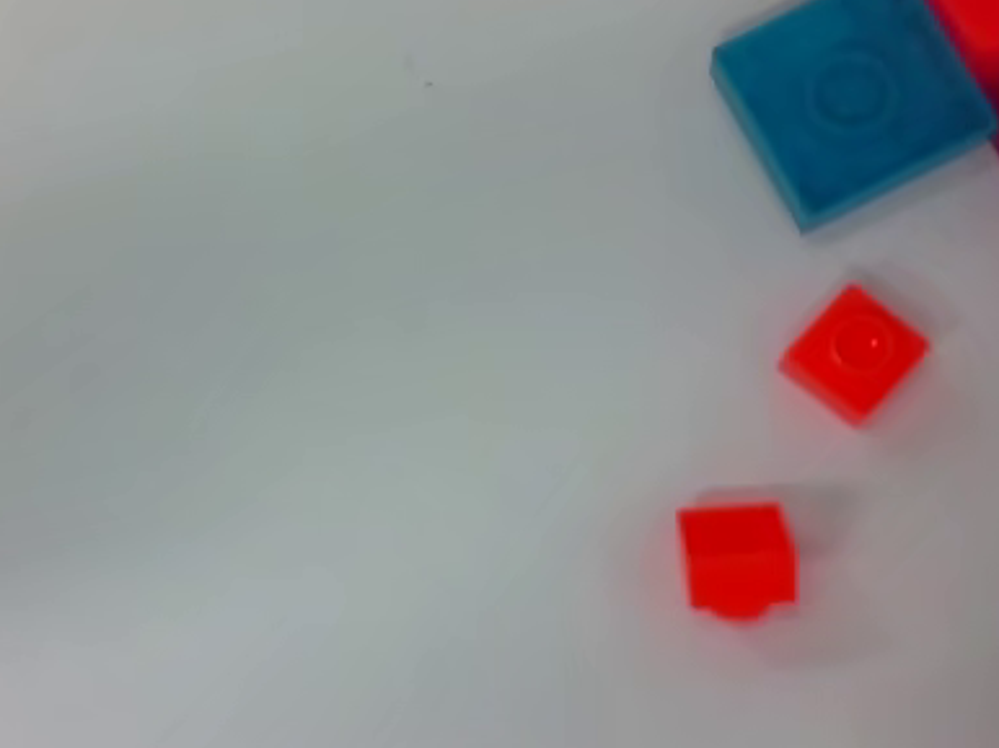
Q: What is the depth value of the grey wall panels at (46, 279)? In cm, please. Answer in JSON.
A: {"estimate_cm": null}
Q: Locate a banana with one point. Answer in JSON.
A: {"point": null}
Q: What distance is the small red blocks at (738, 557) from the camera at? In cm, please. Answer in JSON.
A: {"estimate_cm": 23}
